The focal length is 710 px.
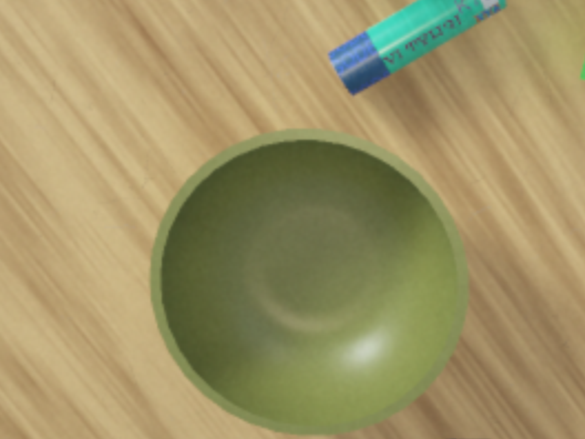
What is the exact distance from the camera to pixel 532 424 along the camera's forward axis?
226 millimetres

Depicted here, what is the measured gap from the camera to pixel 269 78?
210 mm

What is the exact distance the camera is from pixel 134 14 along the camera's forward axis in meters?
0.210

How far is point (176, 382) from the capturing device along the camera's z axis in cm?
23.8

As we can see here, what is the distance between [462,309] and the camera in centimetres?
18.9

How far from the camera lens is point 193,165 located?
0.720 feet

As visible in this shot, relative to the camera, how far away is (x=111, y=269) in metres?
0.231

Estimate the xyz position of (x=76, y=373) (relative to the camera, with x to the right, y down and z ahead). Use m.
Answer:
(-0.069, 0.049, 0.242)

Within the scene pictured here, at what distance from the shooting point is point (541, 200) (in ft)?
0.681
